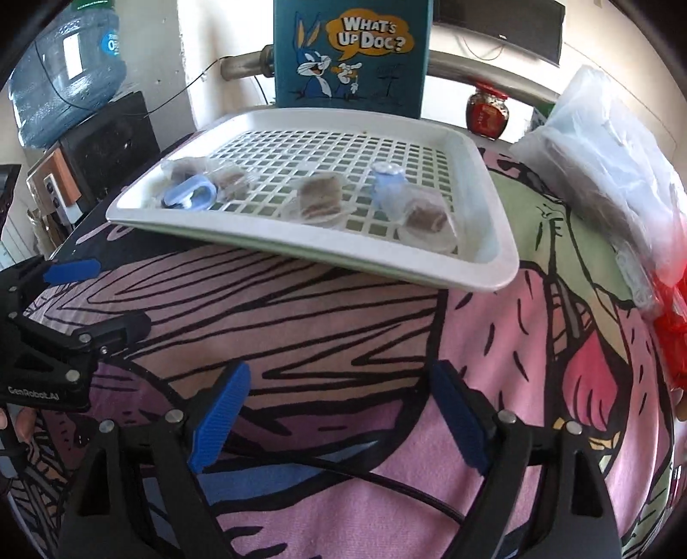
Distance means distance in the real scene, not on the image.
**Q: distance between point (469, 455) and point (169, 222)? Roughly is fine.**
roughly 0.19 metres

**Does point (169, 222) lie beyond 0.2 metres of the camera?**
no

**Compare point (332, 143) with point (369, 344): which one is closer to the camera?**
point (369, 344)

